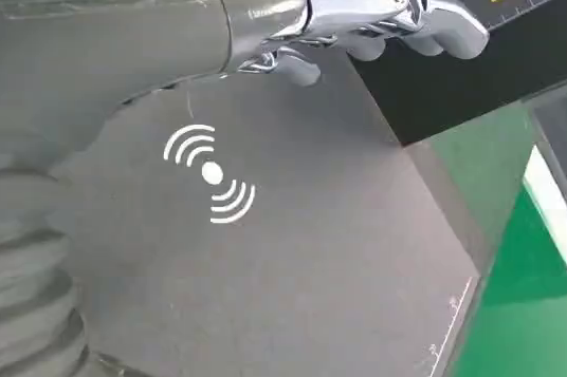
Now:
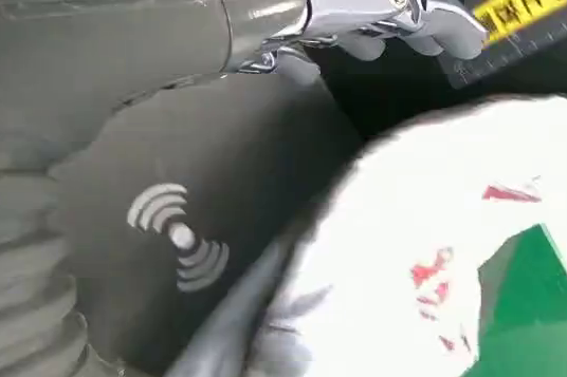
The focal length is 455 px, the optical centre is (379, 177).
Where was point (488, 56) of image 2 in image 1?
[502, 8]
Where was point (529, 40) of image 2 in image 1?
out of view
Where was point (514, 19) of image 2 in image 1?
out of view
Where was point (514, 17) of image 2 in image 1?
out of view
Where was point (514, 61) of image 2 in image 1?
[527, 13]
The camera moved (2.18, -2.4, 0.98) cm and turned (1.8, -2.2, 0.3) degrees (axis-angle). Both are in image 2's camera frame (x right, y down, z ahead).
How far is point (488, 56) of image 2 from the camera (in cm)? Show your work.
In image 1: (502, 8)
Lens distortion: small
With the camera's turn undone = (502, 8) rotated by (-1.8, 2.2, -0.3) degrees = (519, 22)
Disparity in y = 22 − 56 = -34 px
Pixels from centre = 22 − 177 = -155 px
Depth = (focal length × move down − pixels from centre × move ahead) ÷ disparity = (455 × (-2.4) − (-155) × 0.98) ÷ (-34) = (-1092 − (-151.9)) ÷ (-34) = -940.1 ÷ (-34) = 27.7 cm
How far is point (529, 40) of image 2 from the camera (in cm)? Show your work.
In image 1: out of view, so can't triangulate
Depth ≈ 25.8 cm
